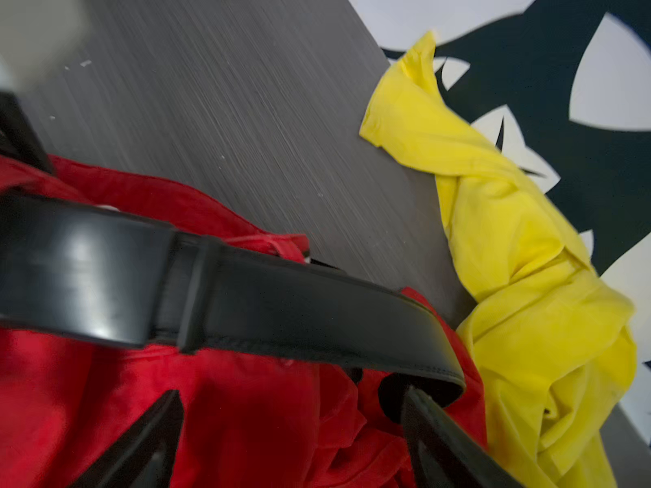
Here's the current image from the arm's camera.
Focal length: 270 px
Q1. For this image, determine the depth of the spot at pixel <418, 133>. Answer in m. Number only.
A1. 0.372

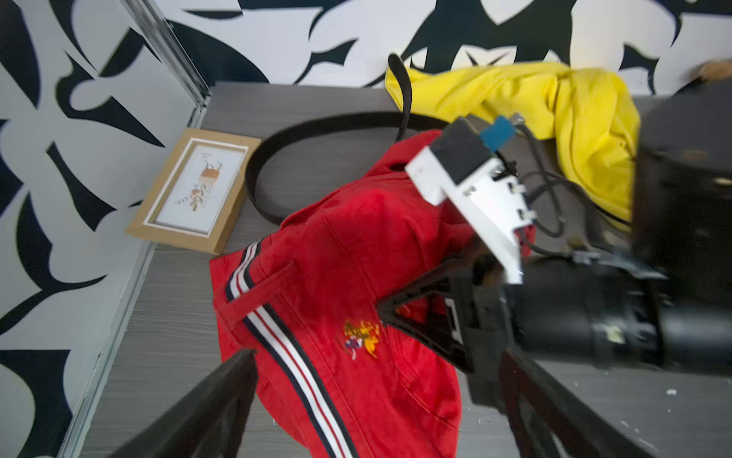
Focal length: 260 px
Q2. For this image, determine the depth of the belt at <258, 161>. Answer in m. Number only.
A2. 0.445

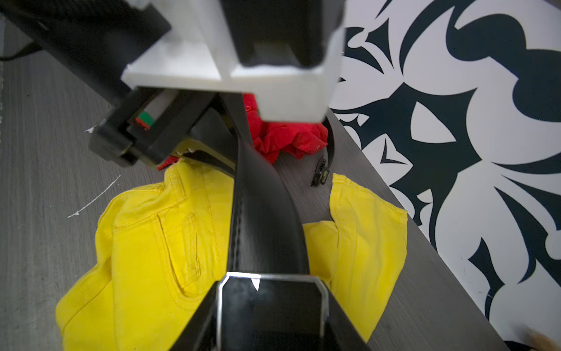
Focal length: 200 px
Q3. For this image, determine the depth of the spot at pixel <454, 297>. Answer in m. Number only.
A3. 0.412

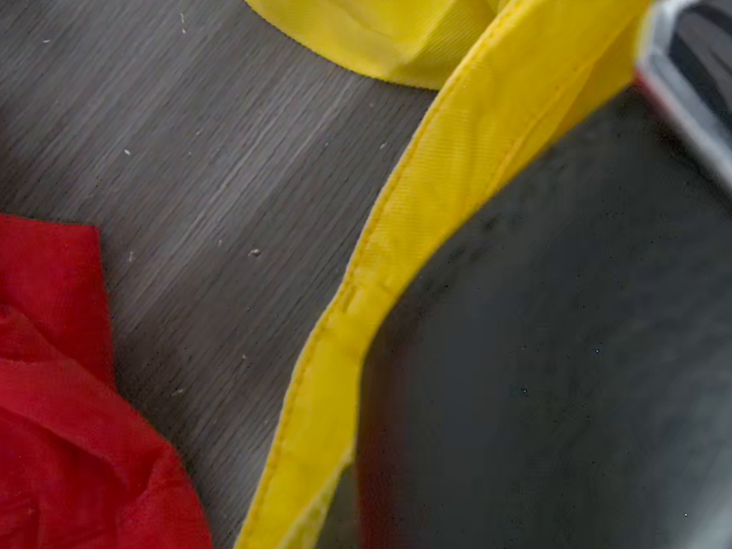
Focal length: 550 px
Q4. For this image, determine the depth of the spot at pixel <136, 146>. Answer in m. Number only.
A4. 0.238

